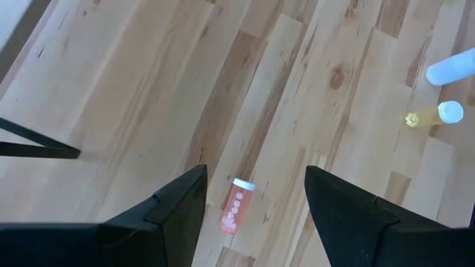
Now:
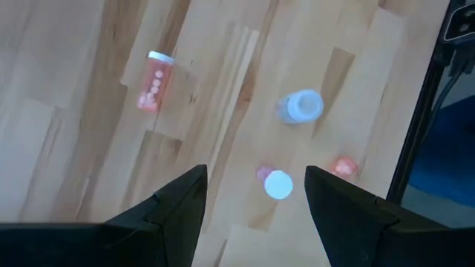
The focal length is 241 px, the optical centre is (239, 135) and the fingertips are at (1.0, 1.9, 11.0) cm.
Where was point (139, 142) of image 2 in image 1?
[215, 260]
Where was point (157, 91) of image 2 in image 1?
[237, 211]
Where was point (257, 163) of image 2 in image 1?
out of view
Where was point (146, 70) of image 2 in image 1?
[228, 192]
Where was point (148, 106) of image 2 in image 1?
[228, 226]
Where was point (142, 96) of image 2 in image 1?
[223, 216]
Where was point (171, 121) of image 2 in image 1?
[246, 239]
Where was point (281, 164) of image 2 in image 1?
out of view
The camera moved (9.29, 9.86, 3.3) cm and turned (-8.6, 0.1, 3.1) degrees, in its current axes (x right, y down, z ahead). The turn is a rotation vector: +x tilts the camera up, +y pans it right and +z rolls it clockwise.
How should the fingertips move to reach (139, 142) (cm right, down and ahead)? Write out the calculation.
In image 1: (215, 260)
Lens distortion: small
Without the rotation = (215, 260) rotated by (8.6, -0.1, -3.1) degrees = (222, 218)
Shift in x = 222 - 139 = 83 px
Pixels from centre = 222 - 239 = -17 px
Depth = (focal length · move right - pixels from centre · move ahead) / shift = (241 · 9.29 - (-17) · 3.3) / 83 = (2238.89 - (-56.1)) / 83 = 2294.99 / 83 = 27.7 cm
Right of the camera = (x - centre x) · depth / focal length = (139 - 239) · 27.7 / 241 = -11.5 cm
Down from the camera = (y - centre y) · depth / focal length = (142 - 135) · 27.7 / 241 = 0.8 cm
Offset = (right, down, depth) - fingertips = (-11.5, 0.8, 27.7) - (1.0, 1.9, 11.0) = (-12.5, -1.1, 16.7) cm
Would the fingertips close on that exact spot? no
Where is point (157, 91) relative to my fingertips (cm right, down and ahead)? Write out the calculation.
In image 1: (237, 211)
Lens distortion: small
Without the rotation = (237, 211) rotated by (8.6, -0.1, -3.1) degrees = (240, 173)
Shift in x = 240 - 157 = 83 px
Pixels from centre = 240 - 239 = 1 px
Depth = (focal length · move right - pixels from centre · move ahead) / shift = (241 · 9.29 - 1 · 3.3) / 83 = (2238.89 - 3.3) / 83 = 2235.59 / 83 = 26.9 cm
Right of the camera = (x - centre x) · depth / focal length = (157 - 239) · 26.9 / 241 = -9.2 cm
Down from the camera = (y - centre y) · depth / focal length = (91 - 135) · 26.9 / 241 = -4.9 cm
Offset = (right, down, depth) - fingertips = (-9.2, -4.9, 26.9) - (1.0, 1.9, 11.0) = (-10.2, -6.8, 15.9) cm
Would the fingertips close on that exact spot? no
